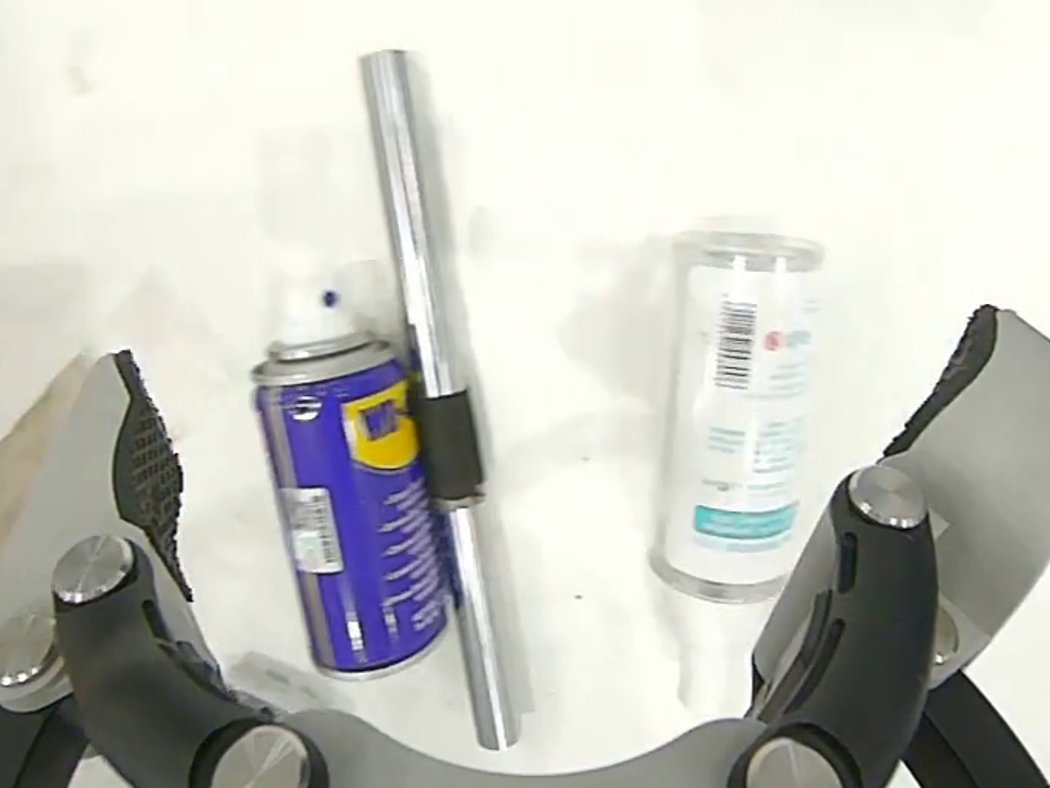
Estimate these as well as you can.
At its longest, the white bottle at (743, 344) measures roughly 0.096 m.
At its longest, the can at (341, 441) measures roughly 0.098 m.
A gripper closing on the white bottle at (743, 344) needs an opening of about 0.036 m.
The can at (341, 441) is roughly 0.040 m across.
